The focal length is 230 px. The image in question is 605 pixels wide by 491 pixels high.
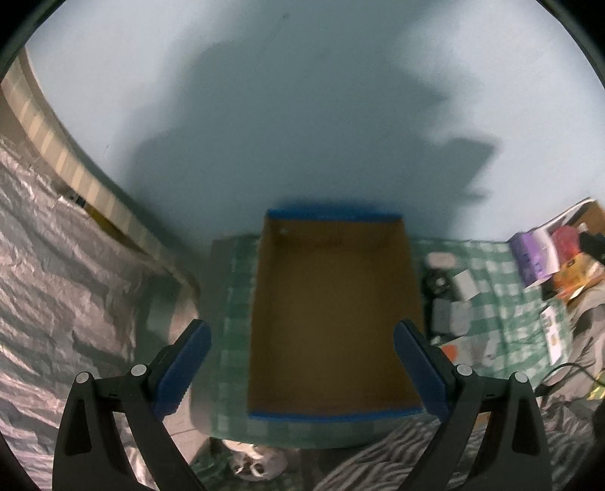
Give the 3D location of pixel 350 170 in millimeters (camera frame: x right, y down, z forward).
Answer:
(75, -125, 327)

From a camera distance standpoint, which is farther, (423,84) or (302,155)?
(302,155)

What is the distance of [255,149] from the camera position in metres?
0.298

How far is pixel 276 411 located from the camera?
25.6 centimetres

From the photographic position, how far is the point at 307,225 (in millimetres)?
394

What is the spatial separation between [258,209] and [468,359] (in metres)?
0.484

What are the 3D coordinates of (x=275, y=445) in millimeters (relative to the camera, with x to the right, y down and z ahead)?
(-42, 316, 286)

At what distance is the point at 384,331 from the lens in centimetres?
37.5

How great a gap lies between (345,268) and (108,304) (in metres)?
0.483

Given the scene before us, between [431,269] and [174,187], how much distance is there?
509mm

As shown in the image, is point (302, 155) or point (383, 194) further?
point (383, 194)

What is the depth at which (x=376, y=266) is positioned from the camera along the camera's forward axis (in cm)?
43.6

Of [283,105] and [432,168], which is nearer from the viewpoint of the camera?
[283,105]

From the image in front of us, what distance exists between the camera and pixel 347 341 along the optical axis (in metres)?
0.371

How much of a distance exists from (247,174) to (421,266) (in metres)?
0.378

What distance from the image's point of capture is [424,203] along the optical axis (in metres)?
0.374

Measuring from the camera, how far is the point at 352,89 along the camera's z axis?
0.213 metres

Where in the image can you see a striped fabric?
(378, 461)
